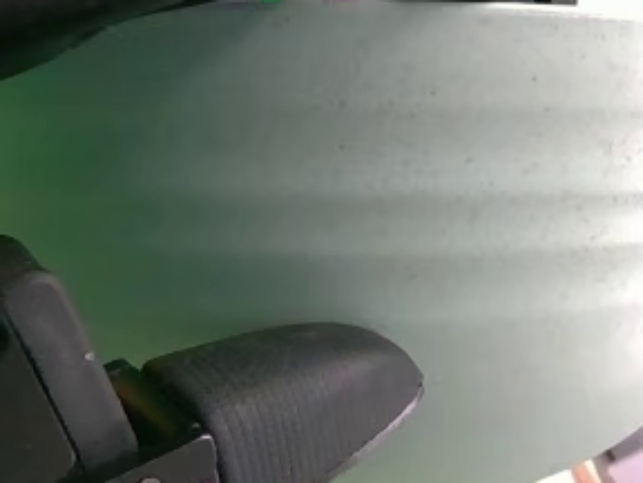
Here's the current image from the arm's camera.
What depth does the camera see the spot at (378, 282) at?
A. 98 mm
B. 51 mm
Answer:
A.
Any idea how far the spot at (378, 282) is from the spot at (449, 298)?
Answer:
9 mm
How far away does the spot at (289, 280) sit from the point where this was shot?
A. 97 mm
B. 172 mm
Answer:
A.
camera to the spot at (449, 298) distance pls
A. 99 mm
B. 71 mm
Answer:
A.
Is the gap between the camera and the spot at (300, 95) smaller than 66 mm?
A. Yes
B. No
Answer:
B.
